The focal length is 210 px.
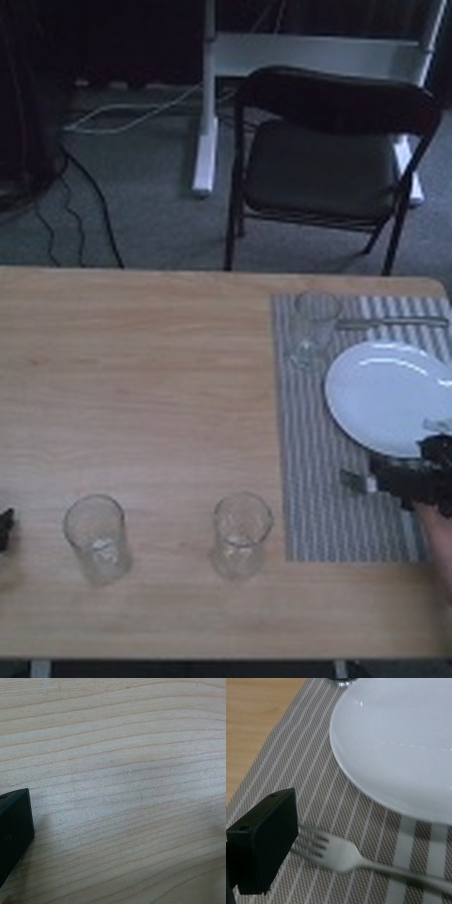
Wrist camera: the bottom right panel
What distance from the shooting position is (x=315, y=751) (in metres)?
0.20

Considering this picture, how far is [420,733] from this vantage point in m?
0.19

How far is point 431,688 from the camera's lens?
212 mm

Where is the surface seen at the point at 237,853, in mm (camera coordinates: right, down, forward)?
(-32, 20, 67)

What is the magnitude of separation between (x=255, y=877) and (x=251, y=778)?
0.15m

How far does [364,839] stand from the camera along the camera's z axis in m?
0.15

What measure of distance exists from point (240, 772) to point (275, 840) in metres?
0.15

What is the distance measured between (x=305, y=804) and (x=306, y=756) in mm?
52

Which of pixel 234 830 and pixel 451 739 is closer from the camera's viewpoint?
pixel 234 830

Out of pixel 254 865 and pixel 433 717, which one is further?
pixel 433 717

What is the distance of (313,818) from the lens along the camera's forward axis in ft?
0.55

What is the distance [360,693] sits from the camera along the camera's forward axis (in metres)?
0.21

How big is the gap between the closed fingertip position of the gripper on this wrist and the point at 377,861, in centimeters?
5.4

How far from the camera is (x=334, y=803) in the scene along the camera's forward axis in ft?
0.56

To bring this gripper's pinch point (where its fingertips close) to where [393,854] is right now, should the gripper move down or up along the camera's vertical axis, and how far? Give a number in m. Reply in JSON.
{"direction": "down", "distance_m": 0.039}

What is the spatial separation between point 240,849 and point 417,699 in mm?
216

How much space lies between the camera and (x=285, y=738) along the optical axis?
222 mm

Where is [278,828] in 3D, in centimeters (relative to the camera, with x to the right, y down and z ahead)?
(-2.3, 1.4, 8.0)

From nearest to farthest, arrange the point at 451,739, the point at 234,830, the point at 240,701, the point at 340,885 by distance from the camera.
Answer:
the point at 234,830 < the point at 340,885 < the point at 451,739 < the point at 240,701

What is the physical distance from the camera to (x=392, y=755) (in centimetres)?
18.1

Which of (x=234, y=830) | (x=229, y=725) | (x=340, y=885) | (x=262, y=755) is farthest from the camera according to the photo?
(x=229, y=725)

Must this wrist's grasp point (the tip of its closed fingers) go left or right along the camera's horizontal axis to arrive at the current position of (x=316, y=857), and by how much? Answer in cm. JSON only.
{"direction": "left", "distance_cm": 3.5}

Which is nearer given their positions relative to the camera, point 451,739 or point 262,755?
point 451,739

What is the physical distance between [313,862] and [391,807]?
2.73 inches

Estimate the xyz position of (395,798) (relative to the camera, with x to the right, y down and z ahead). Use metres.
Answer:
(0.043, 0.005, 0.150)

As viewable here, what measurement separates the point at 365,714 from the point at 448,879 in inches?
6.47

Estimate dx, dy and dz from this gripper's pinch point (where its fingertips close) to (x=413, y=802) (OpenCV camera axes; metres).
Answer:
(0.037, 0.002, 0.037)
